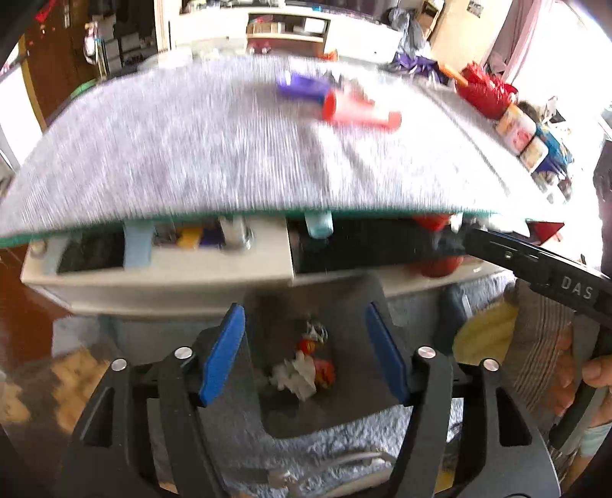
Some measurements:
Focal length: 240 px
[request] How far away from the viewer does pixel [348, 132] sit? Use centimeters. Format: JSON
[reply] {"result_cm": 22.6}
[request] What depth does the camera see pixel [404, 169] at? Use centimeters. Format: JSON
[reply] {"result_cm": 21.0}
[request] depth from camera for pixel [413, 80]
Use centimeters. Format: JSON
[reply] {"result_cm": 41.7}
